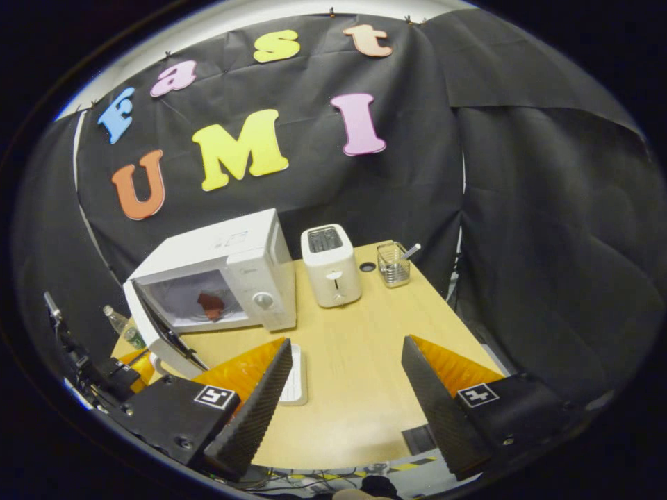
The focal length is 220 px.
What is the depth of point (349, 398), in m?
0.343
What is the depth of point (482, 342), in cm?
96.9
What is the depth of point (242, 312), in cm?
55.9
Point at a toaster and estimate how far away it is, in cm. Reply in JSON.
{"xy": [328, 264], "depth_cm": 51.4}
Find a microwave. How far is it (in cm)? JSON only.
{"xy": [224, 267], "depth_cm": 42.7}
